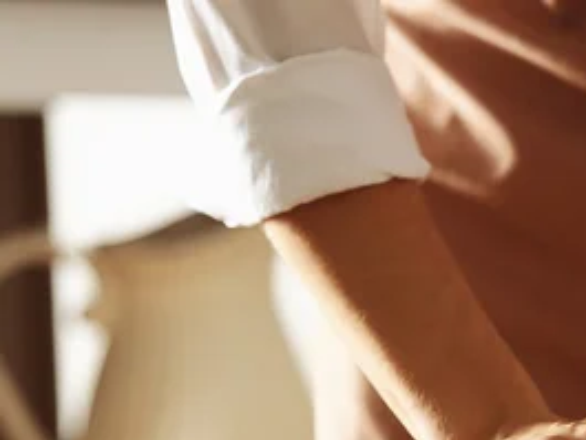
sensor-to-shirt cuff at pixel (x=301, y=138) distance (metres) ... 1.68
